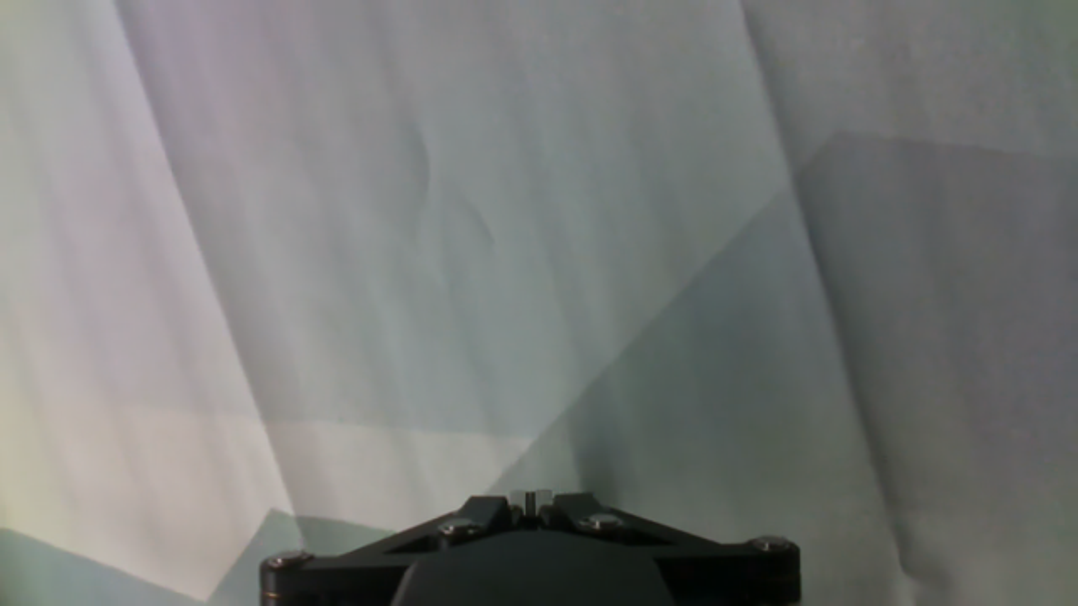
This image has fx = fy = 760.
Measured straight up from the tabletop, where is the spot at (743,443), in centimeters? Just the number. 0.0
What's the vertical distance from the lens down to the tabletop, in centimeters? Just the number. 26.3
